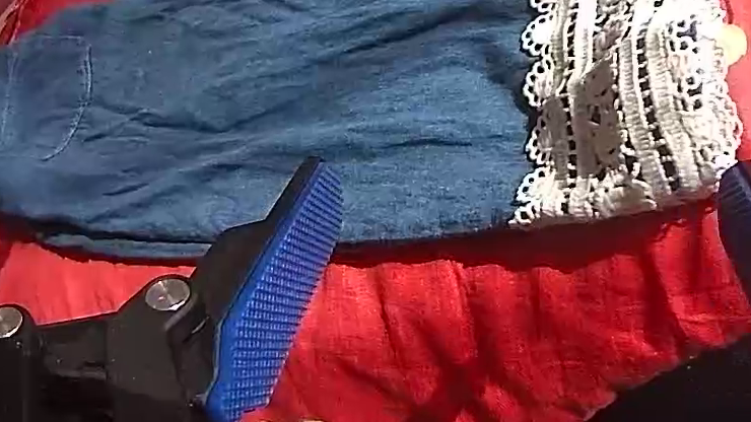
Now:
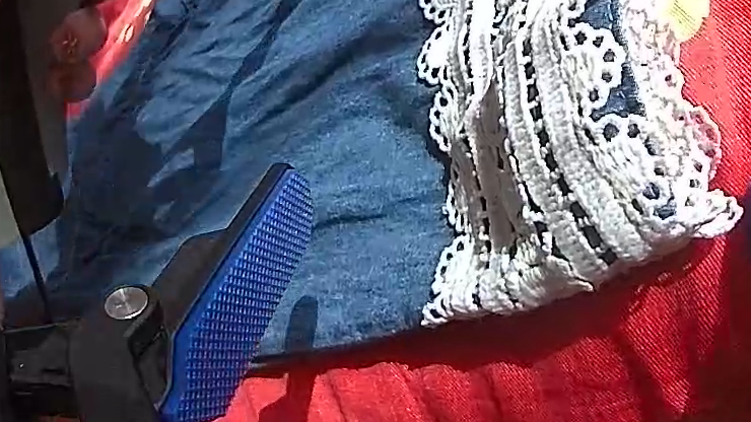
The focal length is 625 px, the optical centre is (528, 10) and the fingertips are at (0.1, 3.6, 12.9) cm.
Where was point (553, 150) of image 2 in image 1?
[655, 110]
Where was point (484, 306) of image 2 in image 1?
[570, 212]
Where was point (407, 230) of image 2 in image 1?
[490, 158]
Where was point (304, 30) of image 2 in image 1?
out of view
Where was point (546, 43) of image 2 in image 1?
[658, 43]
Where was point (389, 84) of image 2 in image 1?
[491, 48]
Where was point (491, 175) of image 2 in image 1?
[584, 126]
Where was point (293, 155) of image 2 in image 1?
[385, 84]
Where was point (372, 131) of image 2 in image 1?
[467, 80]
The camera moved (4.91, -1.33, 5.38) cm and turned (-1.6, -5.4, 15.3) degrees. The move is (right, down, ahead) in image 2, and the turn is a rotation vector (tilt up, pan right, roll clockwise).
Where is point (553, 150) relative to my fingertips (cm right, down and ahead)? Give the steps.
Match in image 1: (655, 110)
Lens distortion: small
With the camera's turn undone = (655, 110) rotated by (1.6, 5.4, -15.3) degrees = (737, 49)
Parallax in x = 737 − 553 = 184 px
Pixels from centre = 737 − 528 = 209 px
Depth = (focal length × move right − pixels from centre × move ahead) ÷ parallax = (625 × 4.91 − 209 × 5.38) ÷ 184 = (3068.75 − 1124.42) ÷ 184 = 1944.33 ÷ 184 = 10.6 cm
Right of the camera = (x − centre x) × depth ÷ focal length = (553 − 528) × 10.6 ÷ 625 = 0.4 cm
Down from the camera = (y − centre y) × depth ÷ focal length = (150 − 10) × 10.6 ÷ 625 = 2.4 cm
From the fingertips = (right, down, depth) − fingertips = (0.4, 2.4, 10.6) − (0.1, 3.6, 12.9) = (0.3, -1.2, -2.3) cm
Between the fingers? maybe
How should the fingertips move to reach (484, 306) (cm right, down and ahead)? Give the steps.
Match in image 1: (570, 212)
Lens distortion: large, but it mostly cancels out here
With the camera's turn undone = (570, 212) rotated by (1.6, 5.4, -15.3) degrees = (679, 170)
Parallax in x = 679 − 484 = 195 px
Pixels from centre = 679 − 528 = 151 px
Depth = (focal length × move right − pixels from centre × move ahead) ÷ parallax = (625 × 4.91 − 151 × 5.38) ÷ 195 = (3068.75 − 812.38) ÷ 195 = 2256.37 ÷ 195 = 11.6 cm
Right of the camera ≈ -0.9 cm
Down from the camera ≈ 6.0 cm
From the fingertips = (right, down, depth) − fingertips = (-0.9, 6.0, 11.6) − (0.1, 3.6, 12.9) = (-1.0, 2.4, -1.3) cm
Between the fingers? no
